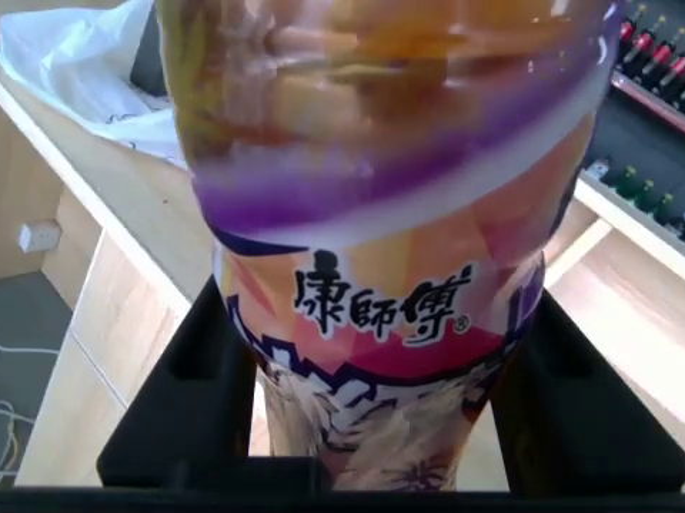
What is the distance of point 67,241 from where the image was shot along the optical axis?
132.6 centimetres

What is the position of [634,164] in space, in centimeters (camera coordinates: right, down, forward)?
(106.1, -33.5, 172.8)

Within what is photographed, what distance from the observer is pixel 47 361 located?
4.109ft

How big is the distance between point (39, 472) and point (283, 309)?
0.714m

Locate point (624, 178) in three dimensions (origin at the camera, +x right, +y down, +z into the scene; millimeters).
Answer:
(1044, -289, 1760)

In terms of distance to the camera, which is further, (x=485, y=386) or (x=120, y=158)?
(x=120, y=158)

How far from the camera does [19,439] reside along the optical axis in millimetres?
1094

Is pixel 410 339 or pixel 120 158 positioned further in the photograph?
pixel 120 158

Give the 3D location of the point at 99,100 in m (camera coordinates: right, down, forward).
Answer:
(-0.249, -0.160, 0.474)

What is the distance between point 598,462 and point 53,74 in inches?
21.45

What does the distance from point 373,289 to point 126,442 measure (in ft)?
0.142

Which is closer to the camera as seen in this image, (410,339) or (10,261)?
(410,339)

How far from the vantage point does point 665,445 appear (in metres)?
0.070

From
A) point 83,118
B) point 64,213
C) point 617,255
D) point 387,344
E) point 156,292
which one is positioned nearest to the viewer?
point 387,344

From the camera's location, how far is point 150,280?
1.141 ft

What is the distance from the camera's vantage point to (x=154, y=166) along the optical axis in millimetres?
444

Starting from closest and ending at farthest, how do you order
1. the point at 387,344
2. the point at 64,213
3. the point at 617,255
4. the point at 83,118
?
the point at 387,344, the point at 83,118, the point at 617,255, the point at 64,213

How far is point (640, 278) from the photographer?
0.619 meters

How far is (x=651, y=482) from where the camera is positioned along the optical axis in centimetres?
6.5

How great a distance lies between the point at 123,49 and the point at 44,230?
0.986m

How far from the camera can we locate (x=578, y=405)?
76 millimetres

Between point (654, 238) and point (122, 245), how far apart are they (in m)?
0.557

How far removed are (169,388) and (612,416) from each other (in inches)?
2.82
